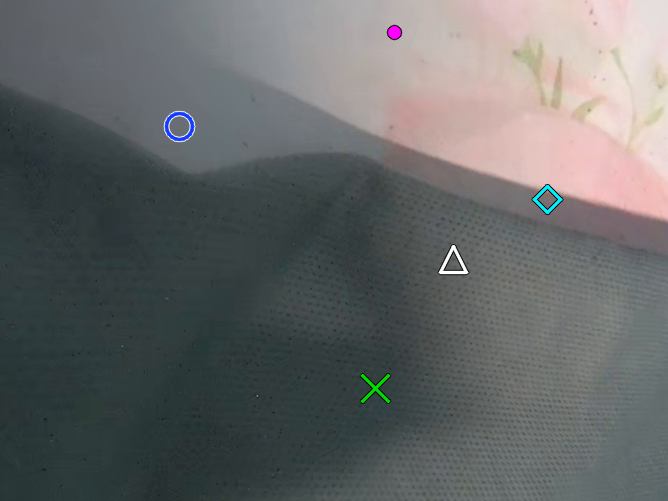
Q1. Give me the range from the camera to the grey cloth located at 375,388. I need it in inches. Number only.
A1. 4.3

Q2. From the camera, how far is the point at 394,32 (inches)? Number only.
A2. 4.6

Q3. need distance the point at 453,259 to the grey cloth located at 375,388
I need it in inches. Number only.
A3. 1.3

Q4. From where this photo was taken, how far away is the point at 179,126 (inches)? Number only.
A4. 3.9

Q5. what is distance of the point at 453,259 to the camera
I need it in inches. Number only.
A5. 4.8

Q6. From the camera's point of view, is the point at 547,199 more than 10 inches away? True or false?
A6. false

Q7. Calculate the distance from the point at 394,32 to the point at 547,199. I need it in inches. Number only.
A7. 2.2

